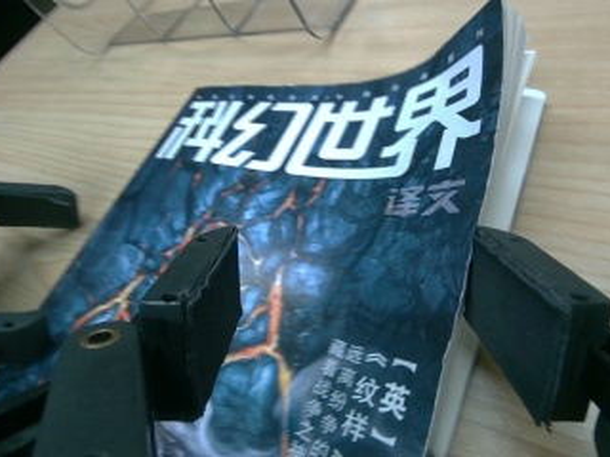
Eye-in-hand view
quick check: the magazine at (326,191) or the surface at (345,412) closer to cam?
a: the magazine at (326,191)
b: the surface at (345,412)
b: the surface at (345,412)
From this vantage point, how far off is the surface at (168,170)?
a: 112 mm
b: 750 mm
c: 398 mm
d: 211 mm
d: 211 mm
the surface at (372,370) further than 240 mm from cam
a: Yes
b: No
b: No
How far does the surface at (511,82) lie from the point of view of this shot?
a: 172 mm
b: 114 mm
b: 114 mm
What's the distance to the surface at (231,298) from the camera position?
a: 59 mm
b: 95 mm
c: 155 mm
b: 95 mm
Report the point-to-point distance between the magazine at (326,191) and the surface at (372,370).
a: 46 mm
b: 70 mm
c: 19 mm
d: 30 mm
b: 70 mm
Give the depth of the surface at (31,200) relative to the camera.
a: 103 mm
b: 218 mm
c: 49 mm
b: 218 mm
What depth would a depth sensor at the camera report for the surface at (580,139)?
a: 63 mm
b: 30 mm
c: 133 mm
c: 133 mm
